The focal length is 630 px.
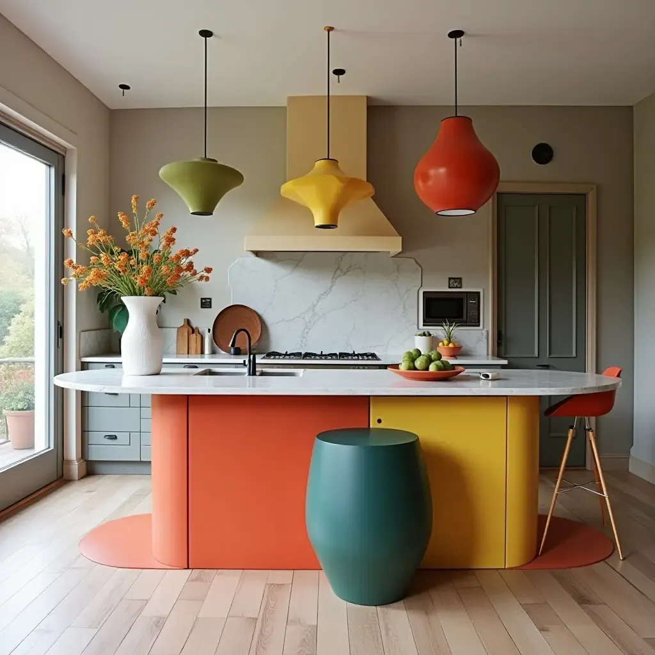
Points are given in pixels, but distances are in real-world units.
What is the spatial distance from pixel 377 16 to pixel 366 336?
2262mm

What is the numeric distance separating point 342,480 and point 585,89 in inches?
138

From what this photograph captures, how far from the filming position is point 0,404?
11.6 feet

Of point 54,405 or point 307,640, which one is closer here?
point 307,640

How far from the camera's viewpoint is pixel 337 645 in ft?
6.89

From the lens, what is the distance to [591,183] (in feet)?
15.6

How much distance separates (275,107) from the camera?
4.83 m

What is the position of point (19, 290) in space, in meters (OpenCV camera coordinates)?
(-1.80, -0.22, 3.71)

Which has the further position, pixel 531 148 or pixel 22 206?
pixel 531 148

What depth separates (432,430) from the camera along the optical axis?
8.98 feet

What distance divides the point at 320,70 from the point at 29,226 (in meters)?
2.05

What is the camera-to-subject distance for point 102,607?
2.36 m

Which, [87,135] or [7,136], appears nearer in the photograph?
[7,136]

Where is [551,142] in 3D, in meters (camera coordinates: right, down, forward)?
(1.69, -1.39, 4.79)

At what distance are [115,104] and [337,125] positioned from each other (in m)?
1.70

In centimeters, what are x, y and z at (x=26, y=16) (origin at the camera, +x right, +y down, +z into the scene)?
(-159, -165, 335)

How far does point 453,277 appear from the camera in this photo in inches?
189

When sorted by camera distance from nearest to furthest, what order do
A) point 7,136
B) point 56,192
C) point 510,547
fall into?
point 510,547 < point 7,136 < point 56,192

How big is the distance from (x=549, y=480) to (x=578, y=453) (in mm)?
587

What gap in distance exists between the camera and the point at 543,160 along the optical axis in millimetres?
4773

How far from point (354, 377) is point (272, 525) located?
75 centimetres

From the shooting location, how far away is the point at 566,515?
3463 mm

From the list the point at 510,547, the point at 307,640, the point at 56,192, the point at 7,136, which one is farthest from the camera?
the point at 56,192
